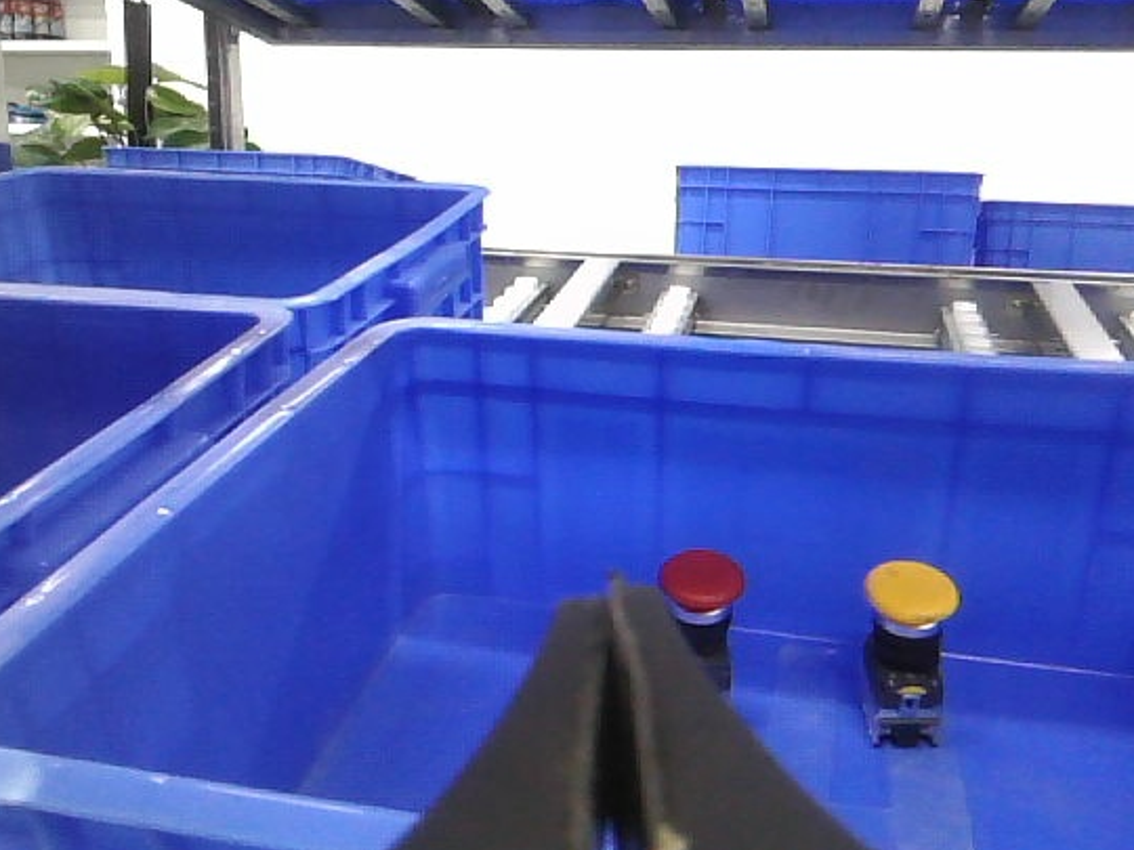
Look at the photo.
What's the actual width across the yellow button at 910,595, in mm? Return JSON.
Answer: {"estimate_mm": 39}
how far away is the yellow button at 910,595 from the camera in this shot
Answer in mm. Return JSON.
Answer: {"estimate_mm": 443}
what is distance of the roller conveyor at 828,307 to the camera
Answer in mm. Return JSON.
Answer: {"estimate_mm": 1202}
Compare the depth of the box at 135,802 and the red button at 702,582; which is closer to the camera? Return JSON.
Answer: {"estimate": "box"}
